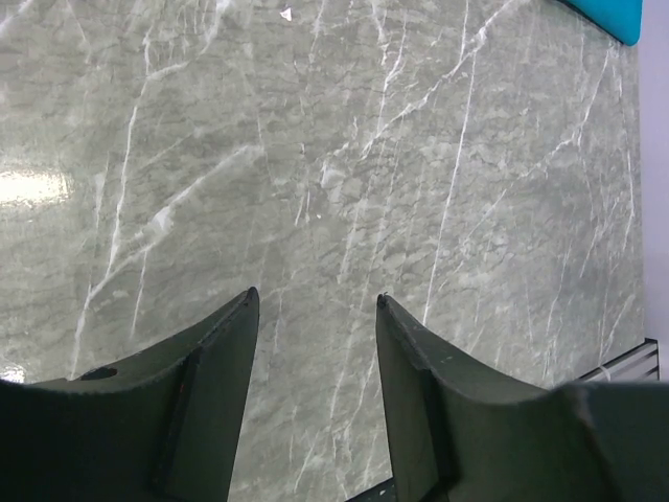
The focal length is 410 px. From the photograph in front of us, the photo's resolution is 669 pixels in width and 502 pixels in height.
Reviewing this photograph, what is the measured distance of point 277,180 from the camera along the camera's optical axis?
1.044 feet

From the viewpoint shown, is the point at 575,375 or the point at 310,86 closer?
the point at 310,86

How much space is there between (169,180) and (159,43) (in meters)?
0.091

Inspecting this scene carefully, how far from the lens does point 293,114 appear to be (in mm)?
323

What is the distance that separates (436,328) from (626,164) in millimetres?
449

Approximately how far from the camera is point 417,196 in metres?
0.394

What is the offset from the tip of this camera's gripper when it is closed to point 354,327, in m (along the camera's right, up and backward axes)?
(0.025, -0.048, -0.212)

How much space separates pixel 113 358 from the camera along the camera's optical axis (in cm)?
26.3

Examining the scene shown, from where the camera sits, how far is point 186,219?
0.284 meters

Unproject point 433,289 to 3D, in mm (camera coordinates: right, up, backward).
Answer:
(100, -35, -409)

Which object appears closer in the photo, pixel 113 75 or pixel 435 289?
pixel 113 75

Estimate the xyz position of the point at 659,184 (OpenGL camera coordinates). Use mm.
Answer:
(508, 108, -630)

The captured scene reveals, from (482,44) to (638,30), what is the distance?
0.329 meters

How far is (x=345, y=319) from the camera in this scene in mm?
356

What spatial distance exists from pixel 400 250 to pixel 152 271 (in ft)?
0.710

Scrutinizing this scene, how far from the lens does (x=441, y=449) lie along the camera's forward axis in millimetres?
62

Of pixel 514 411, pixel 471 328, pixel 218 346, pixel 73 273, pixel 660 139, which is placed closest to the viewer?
pixel 514 411

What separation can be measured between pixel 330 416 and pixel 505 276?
258 millimetres

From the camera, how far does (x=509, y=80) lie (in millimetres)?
461

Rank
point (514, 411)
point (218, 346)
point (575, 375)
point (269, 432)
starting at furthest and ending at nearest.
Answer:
point (575, 375) → point (269, 432) → point (218, 346) → point (514, 411)

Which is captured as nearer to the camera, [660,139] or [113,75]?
[113,75]

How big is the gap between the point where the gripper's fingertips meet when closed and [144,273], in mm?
171

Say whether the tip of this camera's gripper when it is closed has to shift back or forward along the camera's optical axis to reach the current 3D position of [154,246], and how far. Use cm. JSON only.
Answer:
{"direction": "forward", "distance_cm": 12.4}

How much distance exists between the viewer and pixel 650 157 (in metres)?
0.633

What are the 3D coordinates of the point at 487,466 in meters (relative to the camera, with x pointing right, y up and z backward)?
(0.020, -0.028, -0.053)

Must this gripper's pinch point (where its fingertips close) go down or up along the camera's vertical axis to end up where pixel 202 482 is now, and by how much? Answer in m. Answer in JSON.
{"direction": "down", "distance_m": 0.034}

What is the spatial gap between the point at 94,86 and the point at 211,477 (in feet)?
0.824
